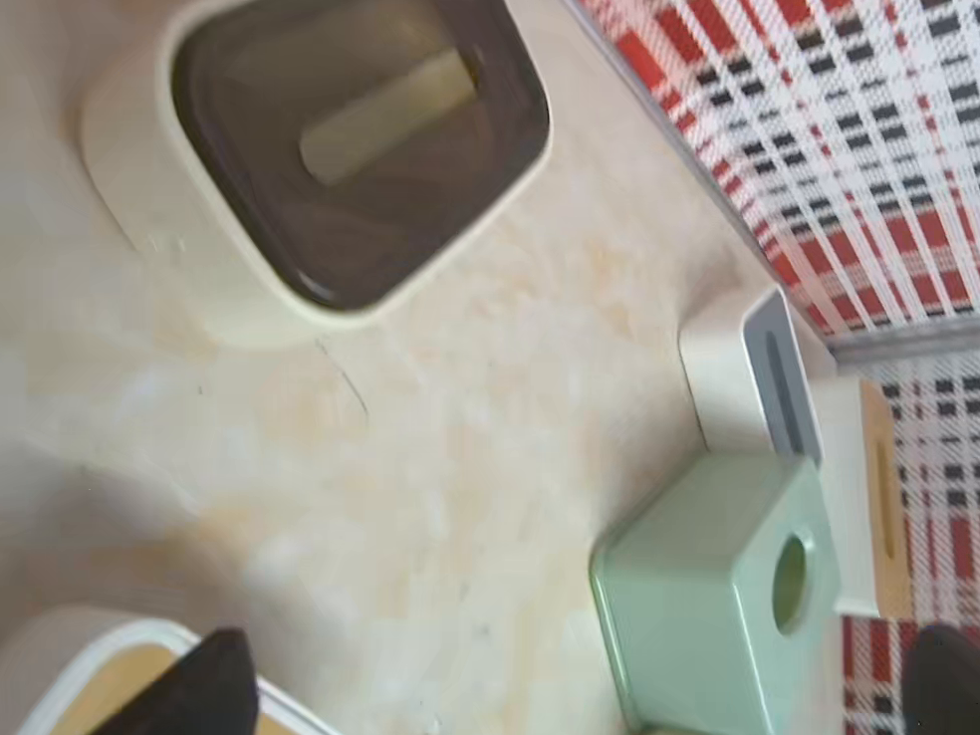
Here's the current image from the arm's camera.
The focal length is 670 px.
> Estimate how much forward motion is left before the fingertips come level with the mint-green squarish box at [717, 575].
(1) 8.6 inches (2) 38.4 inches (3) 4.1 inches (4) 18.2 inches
1
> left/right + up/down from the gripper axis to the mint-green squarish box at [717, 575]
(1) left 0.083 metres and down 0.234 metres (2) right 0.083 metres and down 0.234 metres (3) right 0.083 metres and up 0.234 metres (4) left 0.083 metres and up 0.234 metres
2
